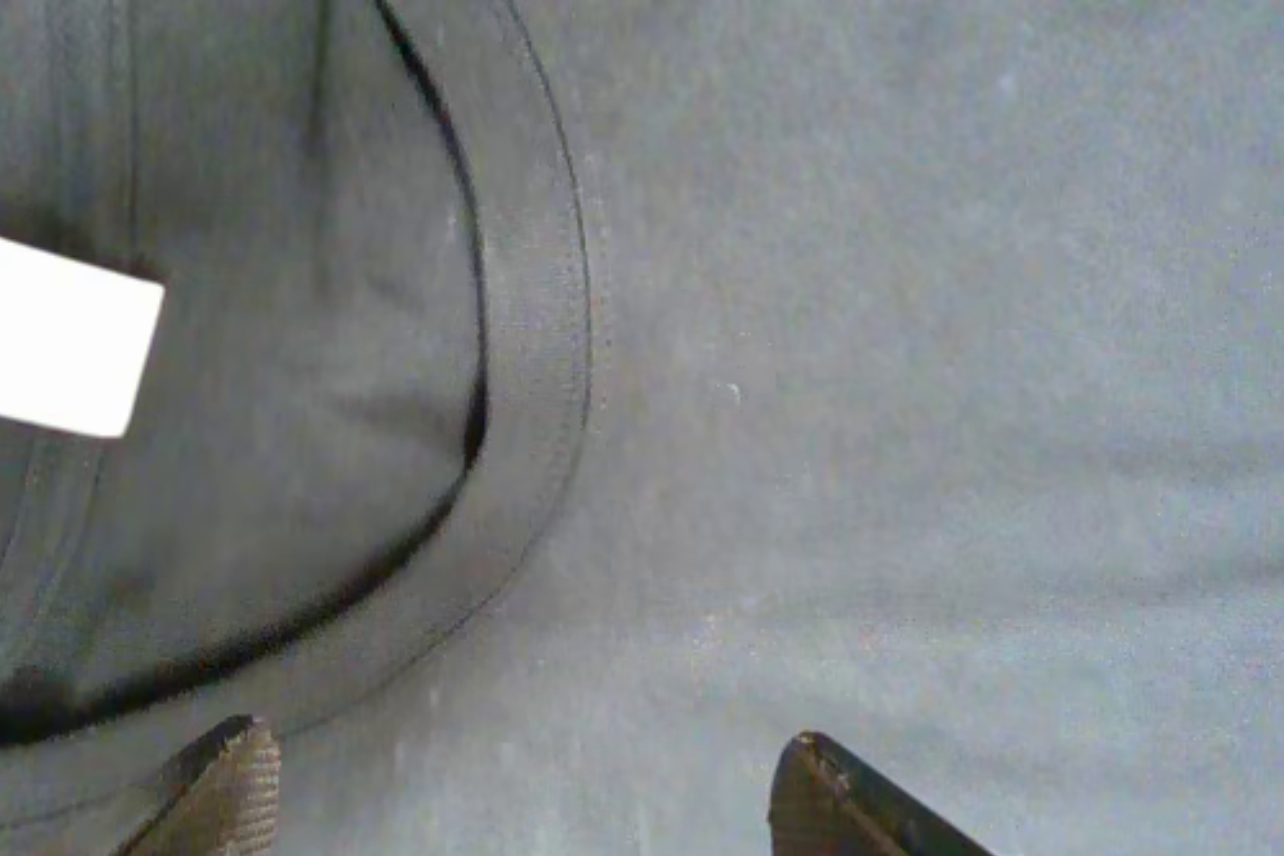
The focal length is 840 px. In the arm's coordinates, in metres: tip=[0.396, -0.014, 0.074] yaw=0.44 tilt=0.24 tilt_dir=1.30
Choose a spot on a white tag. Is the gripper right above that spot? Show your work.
White tag: pixel (29, 336)
Where the gripper would land: (463, 520)
Gap right in the image ≈ -0.079 m
Gap up in the image ≈ 0.039 m
Image right, in the arm's axes = (cos(yaw), sin(yaw)) = (cos(0.44), sin(0.44)) = (0.905, 0.426)
Image up, in the arm's axes = (-sin(yaw), cos(yaw)) = (-0.426, 0.905)
Move = gap right × image right + gap up × image up = -0.079 × (0.905, 0.426) + 0.039 × (-0.426, 0.905) = (-0.088, 0.002) m
New position = tip + move = (0.396, -0.014) + (-0.088, 0.002) = (0.308, -0.012) m
Length of the move = √((-0.088)² + 0.002²) = 0.088 m
Lined up (within 0.02 m)? 0.088 ≥ 0.02, so no
